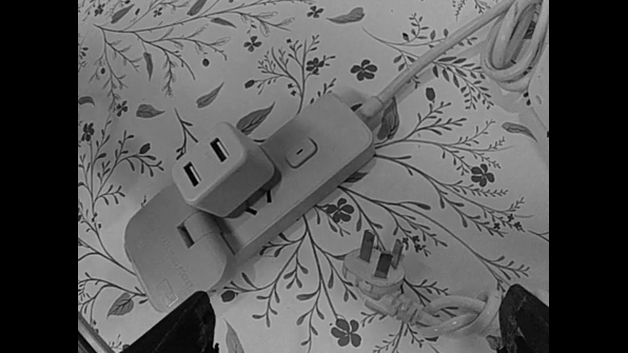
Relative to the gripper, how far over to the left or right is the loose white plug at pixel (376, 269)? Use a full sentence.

The arm's lateral step to align the jaws with the loose white plug at pixel (376, 269) is 0.011m right.

